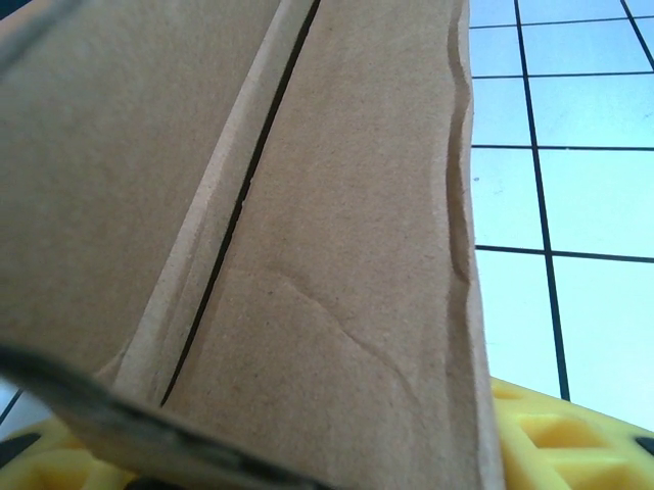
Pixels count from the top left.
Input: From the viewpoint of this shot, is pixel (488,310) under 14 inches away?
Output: yep
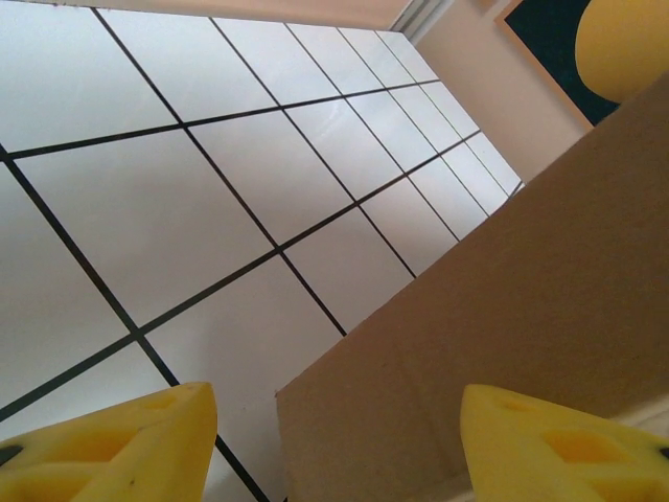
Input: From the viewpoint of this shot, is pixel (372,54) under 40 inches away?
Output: yep
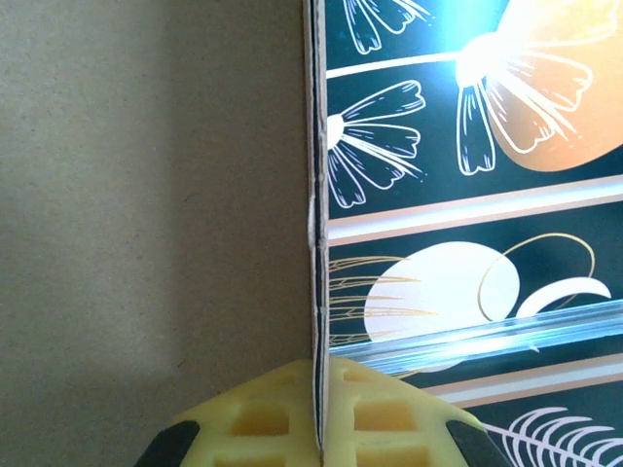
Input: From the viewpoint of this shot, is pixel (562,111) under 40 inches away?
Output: yep
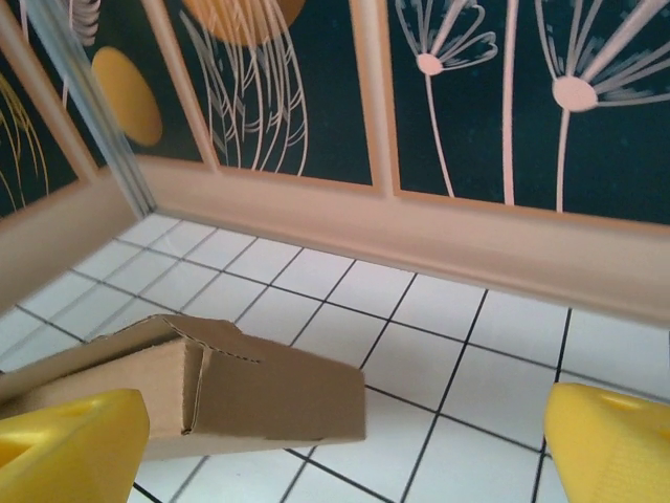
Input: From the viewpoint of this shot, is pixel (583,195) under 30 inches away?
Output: yep
